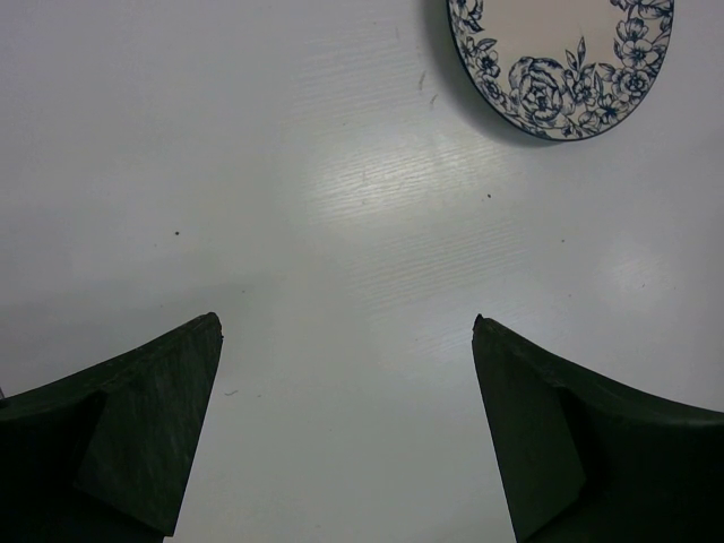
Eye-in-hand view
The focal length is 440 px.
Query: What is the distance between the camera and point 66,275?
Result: Looks like 29.7 centimeters.
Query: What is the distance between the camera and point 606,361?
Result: Looks like 44.0 centimeters.
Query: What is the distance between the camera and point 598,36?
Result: Looks like 38.0 centimeters.
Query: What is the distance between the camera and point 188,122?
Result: Looks like 30.5 centimeters.
